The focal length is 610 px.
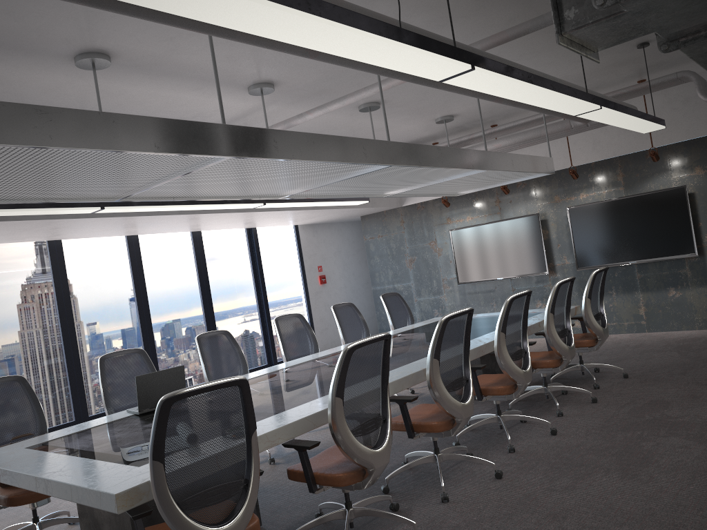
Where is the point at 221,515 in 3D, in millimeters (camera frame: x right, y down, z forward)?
(-574, 1091, 2670)

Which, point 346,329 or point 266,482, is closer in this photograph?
point 266,482

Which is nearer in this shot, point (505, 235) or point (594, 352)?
point (594, 352)

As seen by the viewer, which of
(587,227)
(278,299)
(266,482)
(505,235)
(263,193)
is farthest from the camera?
(278,299)

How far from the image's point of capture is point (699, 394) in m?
5.28

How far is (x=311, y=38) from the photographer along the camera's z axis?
94.9 inches

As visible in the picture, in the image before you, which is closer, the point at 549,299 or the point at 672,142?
the point at 549,299

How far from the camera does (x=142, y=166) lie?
3.56 metres

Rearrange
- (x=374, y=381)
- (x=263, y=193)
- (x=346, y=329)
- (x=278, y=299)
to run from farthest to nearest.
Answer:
(x=278, y=299), (x=346, y=329), (x=263, y=193), (x=374, y=381)

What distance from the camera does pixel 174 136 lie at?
10.8ft

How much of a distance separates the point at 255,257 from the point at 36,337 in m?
3.91

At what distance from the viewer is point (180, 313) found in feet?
31.6

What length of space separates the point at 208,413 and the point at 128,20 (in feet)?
8.91

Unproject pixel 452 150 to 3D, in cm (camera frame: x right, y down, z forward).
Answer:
(90, -103, 554)

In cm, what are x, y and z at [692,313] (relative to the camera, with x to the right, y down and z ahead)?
(459, 66, 829)

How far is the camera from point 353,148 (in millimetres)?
4455

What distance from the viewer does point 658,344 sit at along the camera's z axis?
25.4ft

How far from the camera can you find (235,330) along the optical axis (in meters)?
10.4

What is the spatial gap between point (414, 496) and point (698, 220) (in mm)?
6245

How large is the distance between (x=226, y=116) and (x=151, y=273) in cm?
372

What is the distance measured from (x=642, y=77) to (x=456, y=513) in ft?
20.8

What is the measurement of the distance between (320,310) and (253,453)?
916 cm

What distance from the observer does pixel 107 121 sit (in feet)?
9.89
